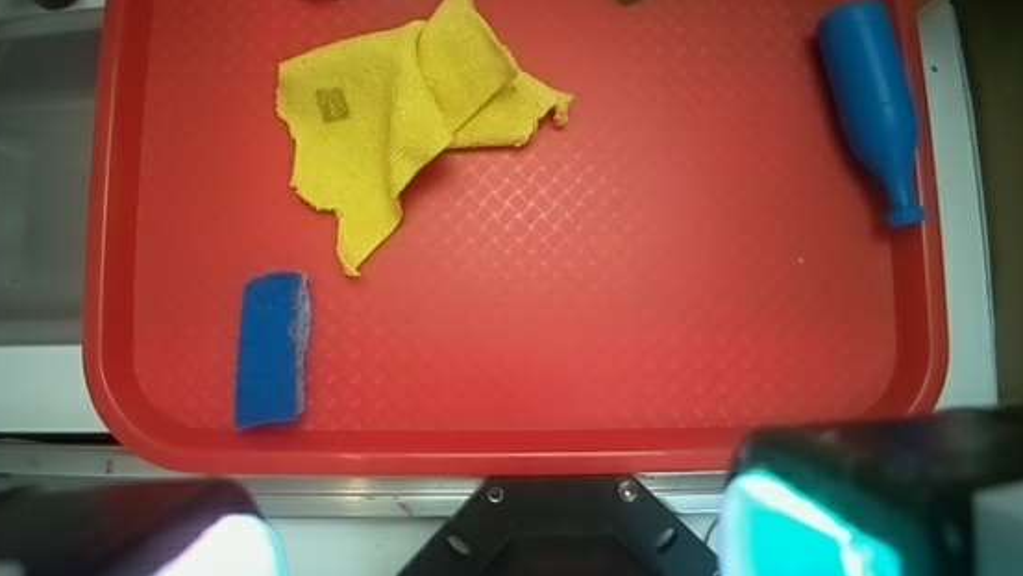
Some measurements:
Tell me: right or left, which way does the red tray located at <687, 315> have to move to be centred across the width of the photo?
left
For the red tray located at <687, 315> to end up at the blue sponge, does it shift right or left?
left
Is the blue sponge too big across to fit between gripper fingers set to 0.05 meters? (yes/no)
No.
